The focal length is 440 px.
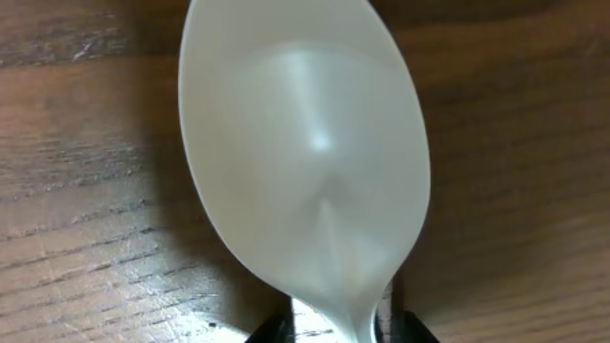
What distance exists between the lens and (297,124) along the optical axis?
76 millimetres

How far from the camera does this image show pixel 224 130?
0.077 metres

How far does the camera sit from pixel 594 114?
7.9 centimetres

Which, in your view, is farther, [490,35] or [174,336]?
[174,336]

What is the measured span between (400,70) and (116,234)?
0.062 meters

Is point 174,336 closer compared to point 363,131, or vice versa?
point 363,131

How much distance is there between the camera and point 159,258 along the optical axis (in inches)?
3.54

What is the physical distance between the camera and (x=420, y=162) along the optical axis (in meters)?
0.080

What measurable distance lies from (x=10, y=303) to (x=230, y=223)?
5.1cm

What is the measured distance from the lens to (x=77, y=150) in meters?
0.082

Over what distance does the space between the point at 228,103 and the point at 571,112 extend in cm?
6.3

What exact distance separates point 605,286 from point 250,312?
0.081 meters

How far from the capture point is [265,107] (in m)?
0.075

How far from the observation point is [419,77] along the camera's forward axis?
0.253 feet

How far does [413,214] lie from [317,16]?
4.0 cm

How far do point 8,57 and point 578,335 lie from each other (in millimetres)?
131

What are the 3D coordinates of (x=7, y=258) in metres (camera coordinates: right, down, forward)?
(-0.059, 0.017, 0.090)

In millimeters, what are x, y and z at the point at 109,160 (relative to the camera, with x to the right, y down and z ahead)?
(-35, -2, 82)

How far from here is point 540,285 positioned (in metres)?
0.094

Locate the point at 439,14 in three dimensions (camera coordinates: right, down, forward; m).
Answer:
(0.023, -0.027, 0.073)
